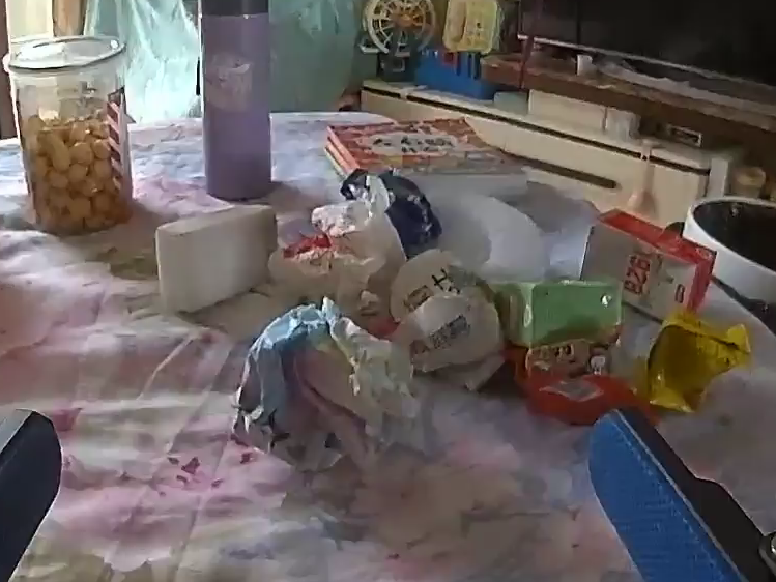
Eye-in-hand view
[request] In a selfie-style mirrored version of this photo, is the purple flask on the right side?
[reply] yes
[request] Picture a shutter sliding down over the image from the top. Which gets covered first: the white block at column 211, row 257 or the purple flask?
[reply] the purple flask
